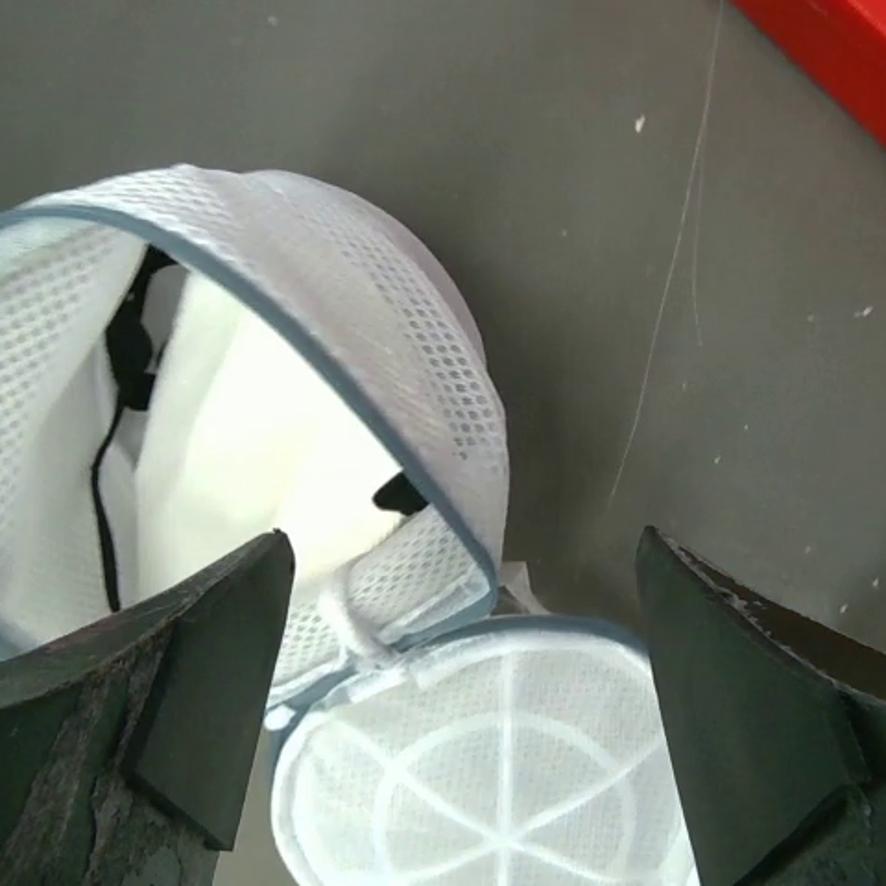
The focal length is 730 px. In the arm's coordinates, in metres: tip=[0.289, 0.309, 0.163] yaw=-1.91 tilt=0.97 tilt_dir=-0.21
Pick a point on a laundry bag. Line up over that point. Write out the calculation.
Laundry bag: pixel (200, 359)
Where the gripper would land: (498, 539)
Gap right in the picture ≈ -0.117 m
Gap up in the picture ≈ 0.062 m
Picture right, in the arm's axes = (cos(yaw), sin(yaw)) = (cos(-1.91), sin(-1.91)) = (-0.333, -0.943)
Picture up, in the arm's axes = (-sin(yaw), cos(yaw)) = (0.943, -0.333)
Move = gap right × picture right + gap up × picture up = -0.117 × (-0.333, -0.943) + 0.062 × (0.943, -0.333) = (0.097, 0.090) m
Target = tip + move = (0.289, 0.309) + (0.097, 0.090) = (0.386, 0.399) m
Length of the move = √(0.097² + 0.090²) = 0.132 m
Lined up before the move (within 0.02 m)? 0.132 ≥ 0.02, so no
